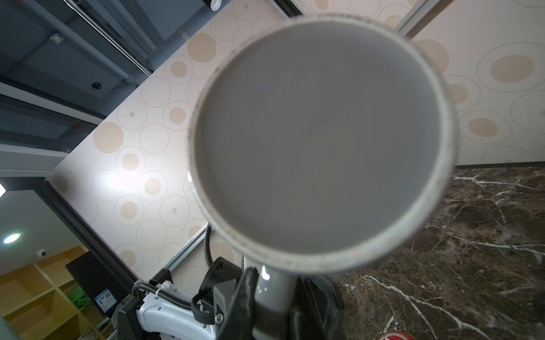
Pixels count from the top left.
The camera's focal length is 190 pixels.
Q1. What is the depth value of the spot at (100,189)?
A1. Maybe 0.661m.

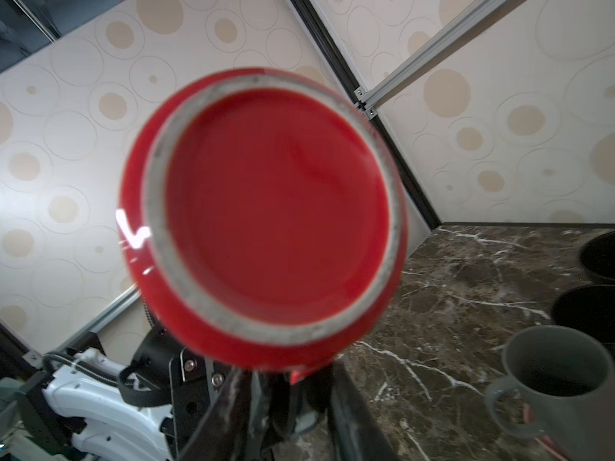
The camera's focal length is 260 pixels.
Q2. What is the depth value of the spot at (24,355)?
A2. Maybe 0.513m.

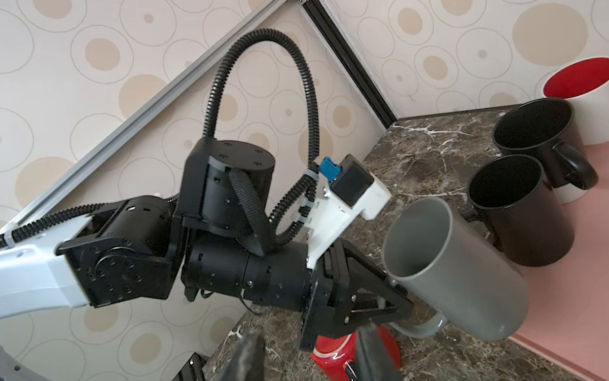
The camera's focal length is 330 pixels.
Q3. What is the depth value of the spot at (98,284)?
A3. Maybe 0.261m.

